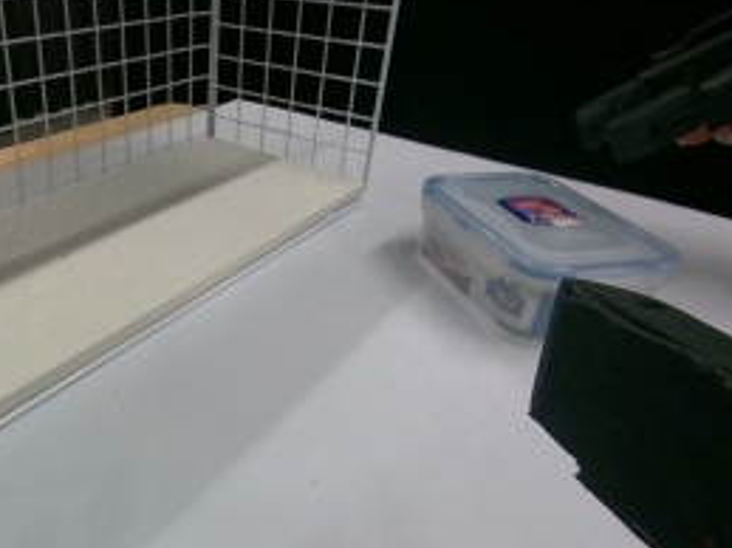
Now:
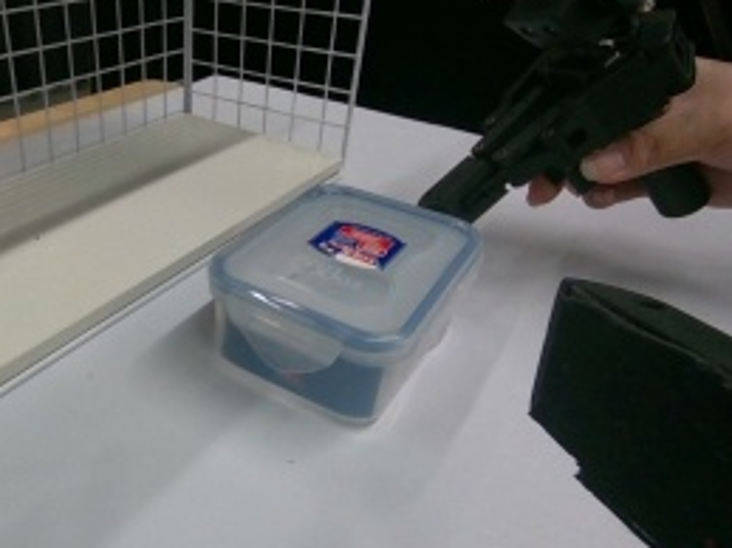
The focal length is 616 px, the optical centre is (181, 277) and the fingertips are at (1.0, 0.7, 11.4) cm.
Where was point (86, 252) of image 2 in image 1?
[112, 271]
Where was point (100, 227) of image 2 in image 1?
[126, 247]
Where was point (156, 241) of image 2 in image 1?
[181, 262]
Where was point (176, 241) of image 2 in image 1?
[199, 262]
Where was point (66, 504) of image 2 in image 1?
[90, 516]
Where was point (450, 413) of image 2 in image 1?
[474, 433]
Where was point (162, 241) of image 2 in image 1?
[187, 262]
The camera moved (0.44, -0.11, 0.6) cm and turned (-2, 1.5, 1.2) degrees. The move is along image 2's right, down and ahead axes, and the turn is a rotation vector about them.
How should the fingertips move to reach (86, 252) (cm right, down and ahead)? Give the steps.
In image 1: (112, 271)
Lens distortion: small
Without the rotation = (112, 271) rotated by (2, -1.5, -1.2) degrees = (95, 251)
Disparity in x = 95 - 86 = 9 px, too small to triangulate
Depth ≈ 34.3 cm
Right of the camera = (x - centre x) × depth / focal length = (86 - 181) × 34.3 / 616 = -5.3 cm
Down from the camera = (y - centre y) × depth / focal length = (252 - 277) × 34.3 / 616 = -1.4 cm
From the fingertips = (right, down, depth) - fingertips = (-5.3, -1.4, 34.3) - (1.0, 0.7, 11.4) = (-6.3, -2.1, 22.9) cm
Between the fingers? no
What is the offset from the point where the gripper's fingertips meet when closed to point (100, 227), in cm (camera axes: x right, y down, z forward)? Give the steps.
In image 1: (126, 247)
Lens distortion: small
Without the rotation = (126, 247) rotated by (2, -1.5, -1.2) degrees = (109, 227)
Disparity in x = 109 - 100 = 9 px, too small to triangulate
Depth ≈ 36.8 cm
Right of the camera = (x - centre x) × depth / focal length = (100 - 181) × 36.8 / 616 = -4.8 cm
Down from the camera = (y - centre y) × depth / focal length = (227 - 277) × 36.8 / 616 = -3.0 cm
From the fingertips = (right, down, depth) - fingertips = (-4.8, -3.0, 36.8) - (1.0, 0.7, 11.4) = (-5.8, -3.7, 25.4) cm
Between the fingers? no
